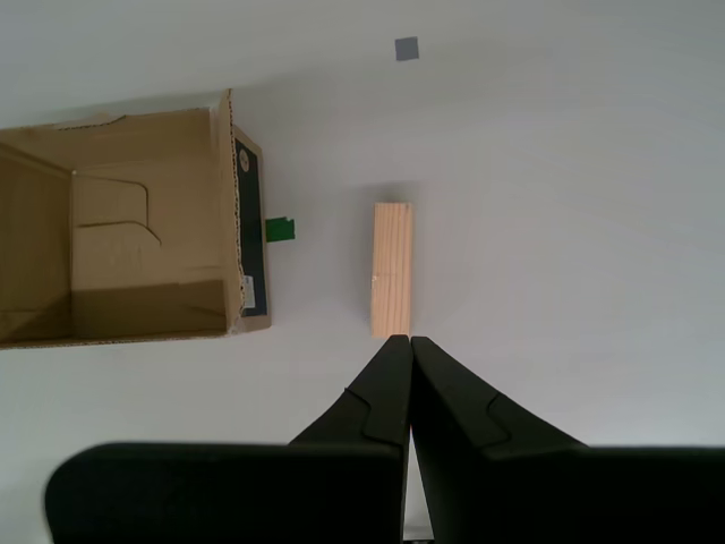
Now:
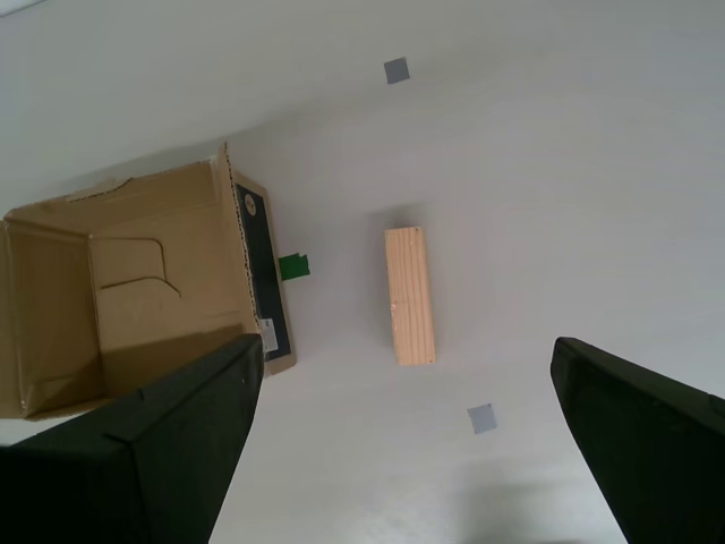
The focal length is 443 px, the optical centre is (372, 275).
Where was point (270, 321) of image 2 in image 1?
[250, 279]
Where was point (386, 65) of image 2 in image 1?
[397, 41]
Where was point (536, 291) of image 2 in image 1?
[513, 282]
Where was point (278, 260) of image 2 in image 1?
[264, 221]
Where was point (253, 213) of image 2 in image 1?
[246, 170]
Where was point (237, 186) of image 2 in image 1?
[235, 138]
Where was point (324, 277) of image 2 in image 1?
[310, 243]
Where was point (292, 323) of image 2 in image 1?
[270, 285]
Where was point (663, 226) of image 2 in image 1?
[640, 234]
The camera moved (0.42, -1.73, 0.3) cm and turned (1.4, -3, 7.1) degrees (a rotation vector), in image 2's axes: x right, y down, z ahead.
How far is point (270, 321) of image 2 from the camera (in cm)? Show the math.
In image 1: (250, 279)
Lens distortion: small
Corrected for the turn = (250, 279) rotated by (-1.4, 3, -7.1) degrees = (277, 303)
Parallax in y = 303 − 321 = -18 px
Pixels from centre = 303 − 275 = 28 px
Depth = (focal length × move down − pixels from centre × move ahead) / parallax = (443 × (-1.73) − 28 × 0.3) / (-18) = (-766.39 − 8.4) / (-18) = -774.79 / (-18) = 43.0 cm
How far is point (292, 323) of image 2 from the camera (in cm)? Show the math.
In image 1: (270, 285)
Lens distortion: small
Corrected for the turn = (270, 285) rotated by (-1.4, 3, -7.1) degrees = (297, 307)
Parallax in y = 307 − 323 = -16 px
Pixels from centre = 307 − 275 = 32 px
Depth = (focal length × move down − pixels from centre × move ahead) / parallax = (443 × (-1.73) − 32 × 0.3) / (-16) = (-766.39 − 9.6) / (-16) = -775.99 / (-16) = 48.5 cm
